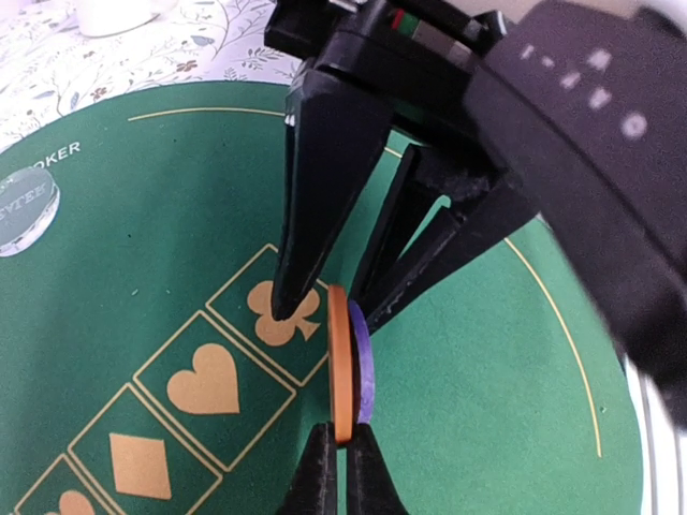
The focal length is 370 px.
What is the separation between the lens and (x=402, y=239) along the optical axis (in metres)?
0.135

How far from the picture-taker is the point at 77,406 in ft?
0.383

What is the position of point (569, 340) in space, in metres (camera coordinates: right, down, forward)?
(0.119, 0.046, 0.162)

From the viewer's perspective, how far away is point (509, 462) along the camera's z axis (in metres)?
0.128

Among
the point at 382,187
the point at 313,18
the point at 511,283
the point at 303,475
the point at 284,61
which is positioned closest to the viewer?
the point at 303,475

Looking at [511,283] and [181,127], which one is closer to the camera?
[511,283]

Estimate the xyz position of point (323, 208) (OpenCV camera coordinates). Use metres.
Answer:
(-0.004, -0.011, 0.090)

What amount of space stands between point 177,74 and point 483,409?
300 mm

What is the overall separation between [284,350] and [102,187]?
0.462 feet

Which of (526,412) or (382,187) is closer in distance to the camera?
(526,412)

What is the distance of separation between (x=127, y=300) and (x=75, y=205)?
7.5 centimetres

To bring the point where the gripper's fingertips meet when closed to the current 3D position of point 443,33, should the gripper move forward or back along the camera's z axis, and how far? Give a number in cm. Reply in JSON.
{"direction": "back", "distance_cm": 2.3}

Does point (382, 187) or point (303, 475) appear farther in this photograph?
point (382, 187)

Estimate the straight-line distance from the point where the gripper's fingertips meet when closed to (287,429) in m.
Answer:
0.043

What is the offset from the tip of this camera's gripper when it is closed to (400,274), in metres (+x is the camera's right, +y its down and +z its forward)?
(0.019, -0.045, 0.022)

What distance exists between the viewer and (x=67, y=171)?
17.9 cm

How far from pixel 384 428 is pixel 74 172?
221mm

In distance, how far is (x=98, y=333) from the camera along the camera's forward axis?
0.135 meters

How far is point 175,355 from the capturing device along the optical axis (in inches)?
5.38

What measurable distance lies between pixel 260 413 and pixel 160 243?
94mm

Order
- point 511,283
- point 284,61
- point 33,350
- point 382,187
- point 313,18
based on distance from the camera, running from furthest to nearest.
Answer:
point 284,61 → point 382,187 → point 511,283 → point 33,350 → point 313,18

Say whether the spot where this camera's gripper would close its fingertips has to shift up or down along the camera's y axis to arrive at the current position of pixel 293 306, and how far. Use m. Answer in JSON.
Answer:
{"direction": "up", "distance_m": 0.035}

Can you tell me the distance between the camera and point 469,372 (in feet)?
0.488

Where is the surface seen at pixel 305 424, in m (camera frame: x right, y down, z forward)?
(-0.014, 0.066, 0.130)

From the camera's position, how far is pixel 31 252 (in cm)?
14.8

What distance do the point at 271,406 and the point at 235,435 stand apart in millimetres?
18

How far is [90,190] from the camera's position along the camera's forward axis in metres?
0.174
